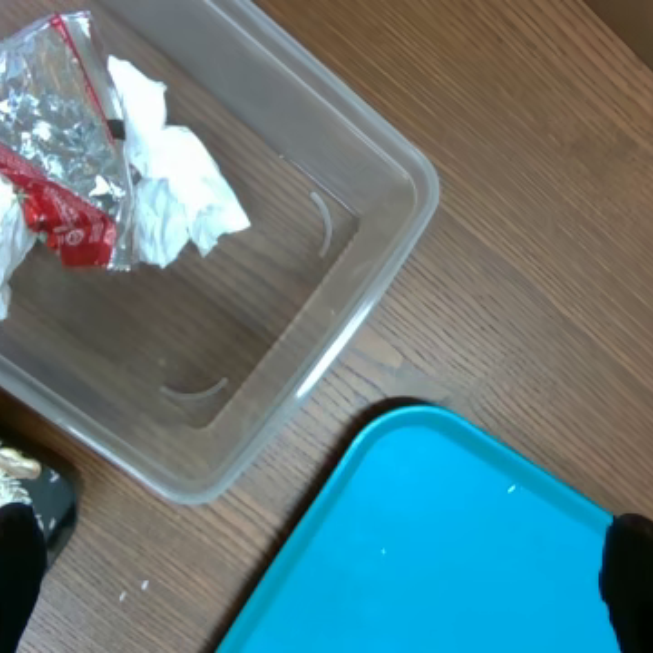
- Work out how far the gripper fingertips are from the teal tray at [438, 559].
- Looks like 30.0 centimeters.
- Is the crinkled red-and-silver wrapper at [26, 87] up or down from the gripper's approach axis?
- The gripper should go up.
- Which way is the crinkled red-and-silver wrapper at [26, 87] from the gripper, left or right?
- Easy: left.
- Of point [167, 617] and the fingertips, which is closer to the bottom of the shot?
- Point [167, 617] is closer to the bottom edge than the fingertips.
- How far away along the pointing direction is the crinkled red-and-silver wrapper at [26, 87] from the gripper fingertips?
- It's 22.0 centimeters.
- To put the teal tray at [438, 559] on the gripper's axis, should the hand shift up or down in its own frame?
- It's down.
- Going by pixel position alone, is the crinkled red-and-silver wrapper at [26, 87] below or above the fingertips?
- In the picture, the crinkled red-and-silver wrapper at [26, 87] is above the fingertips.
